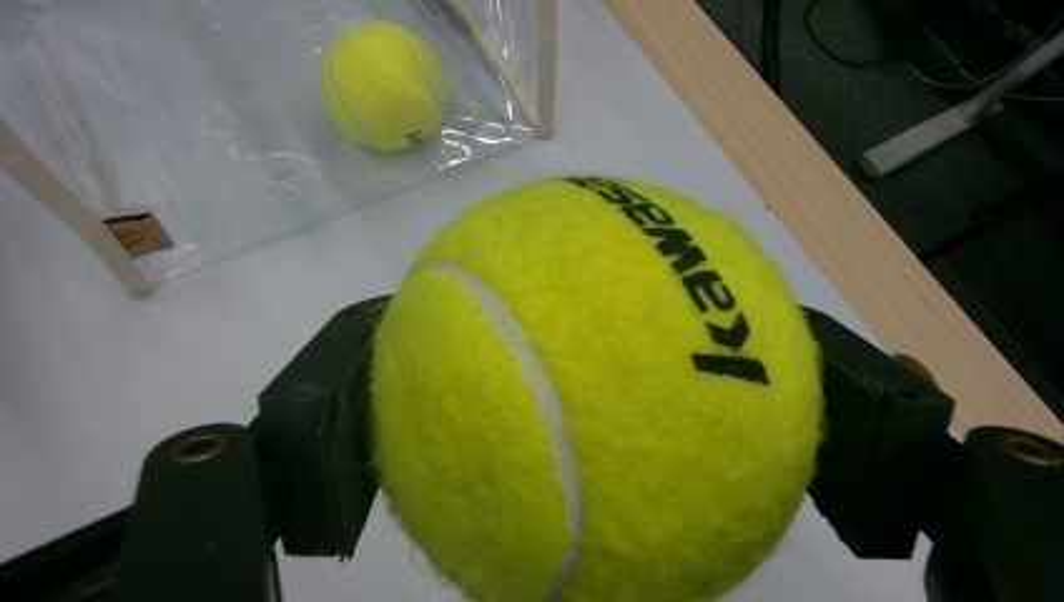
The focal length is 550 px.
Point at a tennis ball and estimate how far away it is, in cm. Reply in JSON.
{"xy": [595, 372], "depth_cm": 5.8}
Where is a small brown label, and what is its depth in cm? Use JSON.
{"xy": [139, 232], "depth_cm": 23.5}
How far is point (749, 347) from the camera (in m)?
0.061
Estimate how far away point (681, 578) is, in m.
0.059
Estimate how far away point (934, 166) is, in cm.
128.4
